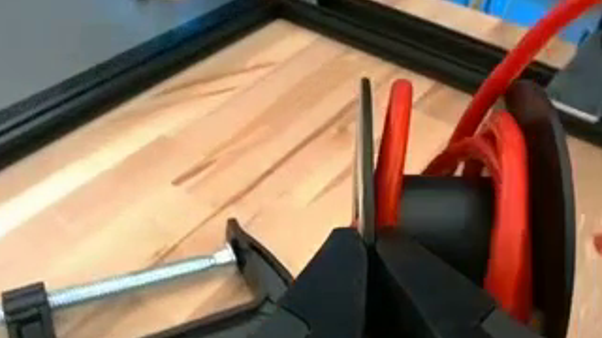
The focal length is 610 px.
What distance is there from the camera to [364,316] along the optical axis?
0.073 m

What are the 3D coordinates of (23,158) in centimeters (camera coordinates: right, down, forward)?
(-20.0, -0.8, 43.7)

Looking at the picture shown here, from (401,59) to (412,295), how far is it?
0.538 m

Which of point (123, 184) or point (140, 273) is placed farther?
point (123, 184)

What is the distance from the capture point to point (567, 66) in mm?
575

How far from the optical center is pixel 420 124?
1.705ft

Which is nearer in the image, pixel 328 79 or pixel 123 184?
pixel 123 184

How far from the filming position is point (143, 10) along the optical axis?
248.4 cm

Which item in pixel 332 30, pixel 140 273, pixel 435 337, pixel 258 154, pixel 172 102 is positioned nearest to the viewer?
pixel 435 337

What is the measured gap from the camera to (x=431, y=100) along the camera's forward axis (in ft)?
1.807

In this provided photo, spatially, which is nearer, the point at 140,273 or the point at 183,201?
the point at 140,273

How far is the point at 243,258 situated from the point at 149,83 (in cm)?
22.6

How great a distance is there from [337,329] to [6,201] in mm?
390

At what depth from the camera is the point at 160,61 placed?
21.05 inches

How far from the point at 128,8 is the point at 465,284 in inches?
102.62

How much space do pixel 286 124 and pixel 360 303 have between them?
43.0 cm

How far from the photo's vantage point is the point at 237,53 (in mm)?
585

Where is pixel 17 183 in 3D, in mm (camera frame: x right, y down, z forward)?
(-194, 9, 416)

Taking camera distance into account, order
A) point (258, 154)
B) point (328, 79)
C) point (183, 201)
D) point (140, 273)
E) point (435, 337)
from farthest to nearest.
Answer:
1. point (328, 79)
2. point (258, 154)
3. point (183, 201)
4. point (140, 273)
5. point (435, 337)

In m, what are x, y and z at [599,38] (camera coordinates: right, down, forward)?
(0.307, -0.135, 0.623)

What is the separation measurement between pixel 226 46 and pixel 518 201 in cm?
51.4

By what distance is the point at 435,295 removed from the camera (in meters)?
0.076

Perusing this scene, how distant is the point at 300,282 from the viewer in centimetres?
8.1
